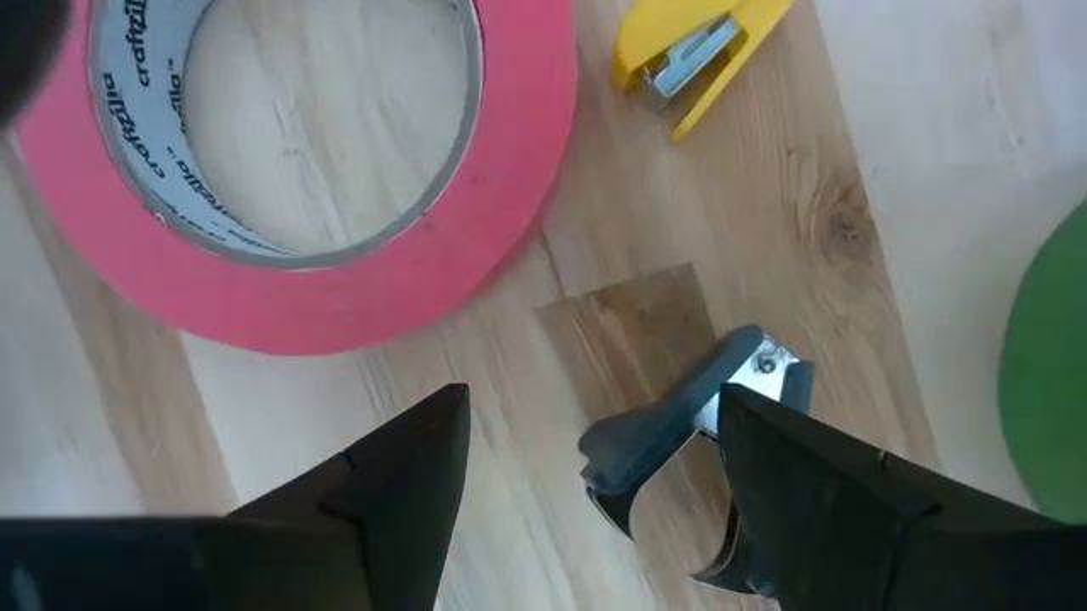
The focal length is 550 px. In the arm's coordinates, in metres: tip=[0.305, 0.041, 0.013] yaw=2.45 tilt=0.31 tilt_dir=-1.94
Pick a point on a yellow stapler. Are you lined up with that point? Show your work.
Yellow stapler: pixel (695, 56)
Spot straight below the gripper: (599, 381)
Gap right in the image ≈ 0.021 m
Gap up in the image ≈ 0.072 m
Image right, in the arm's axes = (cos(yaw), sin(yaw)) = (cos(2.45), sin(2.45)) = (-0.770, 0.638)
Image up, in the arm's axes = (-sin(yaw), cos(yaw)) = (-0.638, -0.770)
Move = gap right × image right + gap up × image up = 0.021 × (-0.770, 0.638) + 0.072 × (-0.638, -0.770) = (-0.062, -0.042) m
New position = tip + move = (0.305, 0.041) + (-0.062, -0.042) = (0.243, -0.001) m
Distance to move = √((-0.062)² + (-0.042)²) = 0.075 m
Lined up (within 0.02 m)? 0.075 ≥ 0.02, so no
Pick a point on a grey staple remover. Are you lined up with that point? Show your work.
Grey staple remover: pixel (658, 435)
Spot straight below the gripper: (599, 381)
Gap right in the image ≈ 0.013 m
Gap up in the image ≈ -0.008 m
Image right, in the arm's axes = (cos(yaw), sin(yaw)) = (cos(2.45), sin(2.45)) = (-0.770, 0.638)
Image up, in the arm's axes = (-sin(yaw), cos(yaw)) = (-0.638, -0.770)
Move = gap right × image right + gap up × image up = 0.013 × (-0.770, 0.638) + (-0.008) × (-0.638, -0.770) = (-0.005, 0.014) m
New position = tip + move = (0.305, 0.041) + (-0.005, 0.014) = (0.300, 0.055) m
Distance to move = √((-0.005)² + 0.014²) = 0.015 m
Lined up (within 0.02 m)? 0.015 < 0.02, so yes
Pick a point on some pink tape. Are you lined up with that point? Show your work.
Pink tape: pixel (308, 162)
Spot straight below the gripper: (599, 381)
Gap right in the image ≈ -0.072 m
Gap up in the image ≈ 0.055 m
Image right, in the arm's axes = (cos(yaw), sin(yaw)) = (cos(2.45), sin(2.45)) = (-0.770, 0.638)
Image up, in the arm's axes = (-sin(yaw), cos(yaw)) = (-0.638, -0.770)
Move = gap right × image right + gap up × image up = -0.072 × (-0.770, 0.638) + 0.055 × (-0.638, -0.770) = (0.020, -0.088) m
New position = tip + move = (0.305, 0.041) + (0.020, -0.088) = (0.325, -0.047) m
Distance to move = √(0.020² + (-0.088)²) = 0.090 m
Lined up (within 0.02 m)? 0.090 ≥ 0.02, so no
